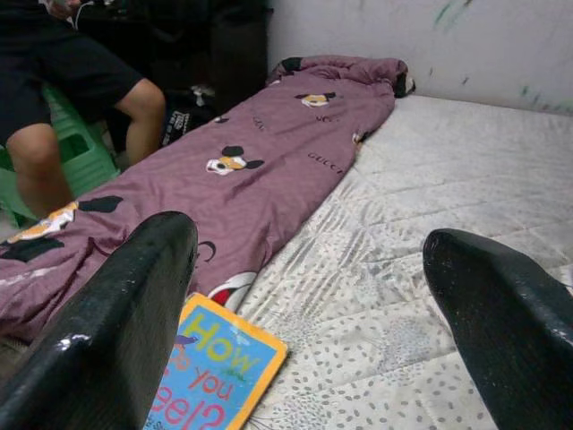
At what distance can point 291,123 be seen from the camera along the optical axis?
103.2 centimetres

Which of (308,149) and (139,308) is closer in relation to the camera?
(139,308)

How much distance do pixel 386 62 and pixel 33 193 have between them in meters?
1.131

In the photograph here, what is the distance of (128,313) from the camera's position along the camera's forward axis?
6.1 cm

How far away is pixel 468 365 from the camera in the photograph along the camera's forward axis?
0.081m

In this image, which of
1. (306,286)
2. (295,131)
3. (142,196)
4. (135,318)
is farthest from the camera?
(295,131)

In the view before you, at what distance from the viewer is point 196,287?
1.790 ft

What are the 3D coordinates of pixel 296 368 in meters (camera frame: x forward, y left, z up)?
(0.462, -0.011, -0.195)

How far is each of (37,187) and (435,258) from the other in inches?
42.93

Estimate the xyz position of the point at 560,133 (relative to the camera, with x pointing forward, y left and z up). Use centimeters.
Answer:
(101.2, -76.5, 23.2)

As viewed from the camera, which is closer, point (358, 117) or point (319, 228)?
point (319, 228)

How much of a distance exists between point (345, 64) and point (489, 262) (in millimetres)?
1357

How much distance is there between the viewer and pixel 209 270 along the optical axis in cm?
56.9

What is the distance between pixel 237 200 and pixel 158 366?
25.47 inches

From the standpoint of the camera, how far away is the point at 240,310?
21.21 inches

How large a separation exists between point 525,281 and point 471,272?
14 millimetres

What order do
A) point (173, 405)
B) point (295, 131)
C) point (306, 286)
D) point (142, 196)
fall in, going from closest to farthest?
point (173, 405), point (306, 286), point (142, 196), point (295, 131)

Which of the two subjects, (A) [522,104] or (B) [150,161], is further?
(A) [522,104]

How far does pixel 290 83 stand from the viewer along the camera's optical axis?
1290mm

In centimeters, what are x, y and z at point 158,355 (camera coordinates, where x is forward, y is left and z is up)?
(7.7, 2.7, -3.0)

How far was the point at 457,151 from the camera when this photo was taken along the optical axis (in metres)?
0.933

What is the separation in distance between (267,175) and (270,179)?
2.1 centimetres

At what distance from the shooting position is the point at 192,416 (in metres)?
0.405
